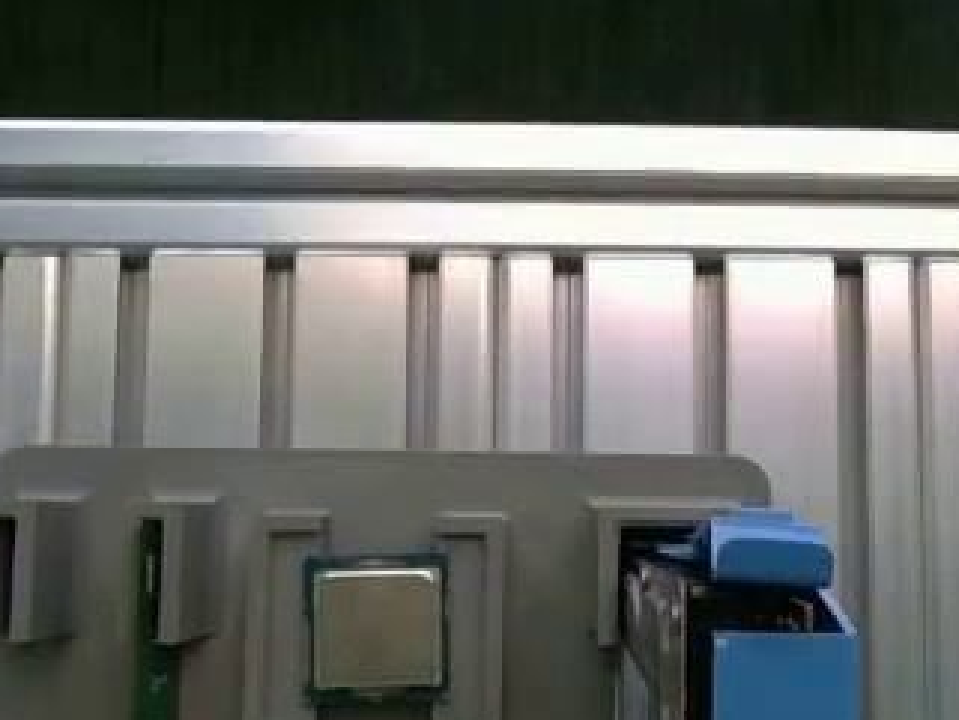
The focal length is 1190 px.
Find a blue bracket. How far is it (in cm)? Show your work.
Pixel: (772, 703)
Edges: (712, 679), (859, 652)
Apparent size = √((859 − 712)² + (679 − 652)²) = 149 px
Actual size ≈ 2.2 cm
Depth = focal length × actual size / apparent size = 1190 × 2.2 / 149 = 17.6 cm
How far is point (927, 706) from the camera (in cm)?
32.4
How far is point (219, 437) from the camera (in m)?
0.317
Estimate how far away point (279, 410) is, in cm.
32.3
